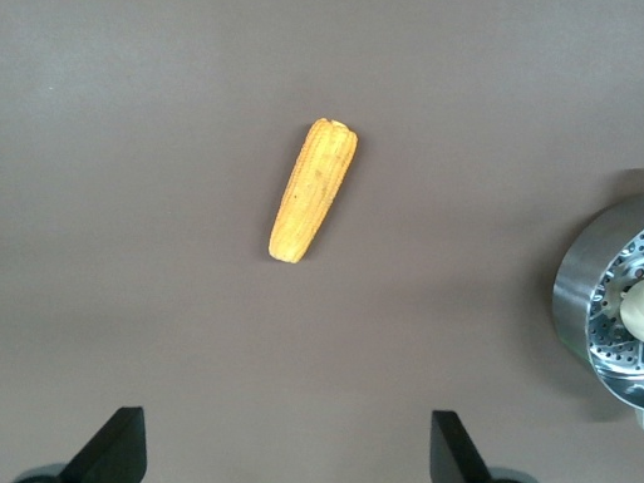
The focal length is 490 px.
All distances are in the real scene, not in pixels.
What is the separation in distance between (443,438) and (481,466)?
0.58 inches

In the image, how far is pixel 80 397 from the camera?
59.7 centimetres

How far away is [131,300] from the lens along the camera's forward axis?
0.566 metres

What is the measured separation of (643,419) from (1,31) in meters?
0.818

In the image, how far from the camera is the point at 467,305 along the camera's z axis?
0.577 meters

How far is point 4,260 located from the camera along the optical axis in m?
0.550

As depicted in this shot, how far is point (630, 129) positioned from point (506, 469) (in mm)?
449

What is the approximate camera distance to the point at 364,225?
21.64 inches

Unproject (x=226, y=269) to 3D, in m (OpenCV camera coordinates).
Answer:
(-0.110, 0.032, 0.559)

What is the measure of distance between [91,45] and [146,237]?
0.206 meters

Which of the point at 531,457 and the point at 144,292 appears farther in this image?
the point at 531,457

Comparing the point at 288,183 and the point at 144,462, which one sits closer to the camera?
the point at 144,462

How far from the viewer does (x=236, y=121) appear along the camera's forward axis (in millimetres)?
517

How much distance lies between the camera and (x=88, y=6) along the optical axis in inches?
19.13

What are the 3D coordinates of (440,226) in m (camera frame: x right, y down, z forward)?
(0.134, -0.017, 0.552)

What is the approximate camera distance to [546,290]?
57.4 centimetres

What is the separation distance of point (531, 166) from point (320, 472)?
18.21 inches

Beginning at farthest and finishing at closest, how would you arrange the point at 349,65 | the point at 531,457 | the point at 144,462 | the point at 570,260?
the point at 531,457
the point at 570,260
the point at 349,65
the point at 144,462

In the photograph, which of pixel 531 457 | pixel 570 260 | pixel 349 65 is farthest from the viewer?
pixel 531 457

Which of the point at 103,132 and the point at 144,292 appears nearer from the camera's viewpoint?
the point at 103,132

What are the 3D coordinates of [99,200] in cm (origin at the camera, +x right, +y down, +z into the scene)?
(-24.5, -4.6, 53.5)

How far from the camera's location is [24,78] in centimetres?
50.2

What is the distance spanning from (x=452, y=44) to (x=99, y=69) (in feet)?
1.200
